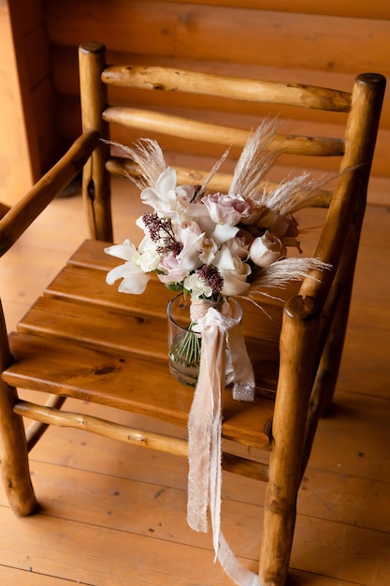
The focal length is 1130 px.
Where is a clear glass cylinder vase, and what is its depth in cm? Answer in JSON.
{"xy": [193, 338], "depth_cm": 205.4}
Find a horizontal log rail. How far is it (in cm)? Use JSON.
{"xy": [134, 436], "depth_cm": 211.4}
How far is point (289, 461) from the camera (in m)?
1.990
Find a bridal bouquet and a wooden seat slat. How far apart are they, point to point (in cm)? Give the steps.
Bridal bouquet: at (216, 228), depth ≈ 187.9 cm
Wooden seat slat: at (124, 385), depth ≈ 205.0 cm
Offset in the image plane ≈ 31.8 cm
Depth offset = 205.0 − 187.9 = 17.1 cm
Distance = √(offset in the image plane² + depth offset²) = √(31.8² + 17.1²) = 36.1 cm
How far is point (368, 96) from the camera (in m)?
2.134
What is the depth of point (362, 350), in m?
2.851
